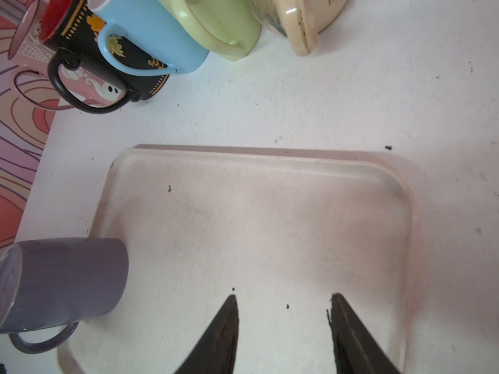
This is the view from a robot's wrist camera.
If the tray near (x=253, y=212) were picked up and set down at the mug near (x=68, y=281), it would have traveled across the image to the left.
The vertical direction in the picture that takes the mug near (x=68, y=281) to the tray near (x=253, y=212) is up.
